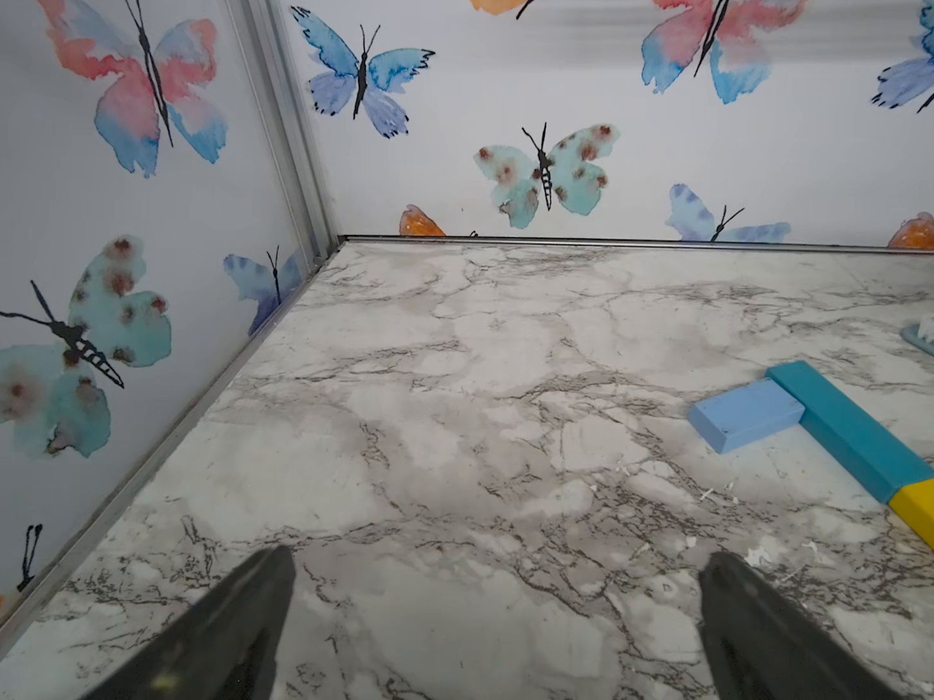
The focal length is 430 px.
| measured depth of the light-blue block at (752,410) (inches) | 10 |
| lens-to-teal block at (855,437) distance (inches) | 10 |
